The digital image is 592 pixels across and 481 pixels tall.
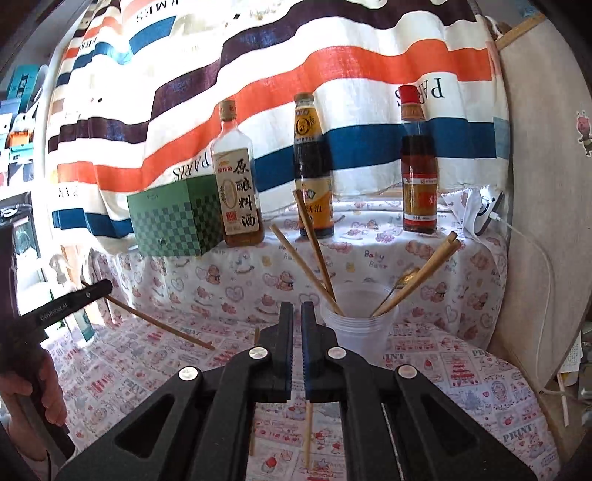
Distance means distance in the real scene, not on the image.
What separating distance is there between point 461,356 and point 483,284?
0.138 metres

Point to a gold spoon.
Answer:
[407,277]

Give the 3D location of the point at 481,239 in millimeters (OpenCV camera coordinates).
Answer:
(306, -17, 283)

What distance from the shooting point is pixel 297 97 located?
0.311 metres

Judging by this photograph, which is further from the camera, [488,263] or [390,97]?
[390,97]

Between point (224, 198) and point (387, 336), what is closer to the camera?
point (387, 336)

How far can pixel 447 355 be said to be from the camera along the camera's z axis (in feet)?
0.848

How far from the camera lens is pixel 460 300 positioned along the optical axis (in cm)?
29.6

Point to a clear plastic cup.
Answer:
(359, 329)

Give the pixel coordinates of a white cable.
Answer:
[549,271]

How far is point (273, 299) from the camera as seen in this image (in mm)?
389

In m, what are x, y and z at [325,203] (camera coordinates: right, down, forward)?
(0.047, -0.074, 0.358)

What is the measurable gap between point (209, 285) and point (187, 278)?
54 mm

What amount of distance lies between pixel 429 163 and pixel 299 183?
0.713 feet

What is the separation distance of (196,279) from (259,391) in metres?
0.382

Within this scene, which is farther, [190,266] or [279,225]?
[279,225]

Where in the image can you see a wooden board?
[547, 185]

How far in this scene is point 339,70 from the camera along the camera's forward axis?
0.257 meters

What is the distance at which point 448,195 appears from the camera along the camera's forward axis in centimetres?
36.1

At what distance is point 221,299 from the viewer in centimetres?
40.3

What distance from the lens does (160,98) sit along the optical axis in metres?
0.319
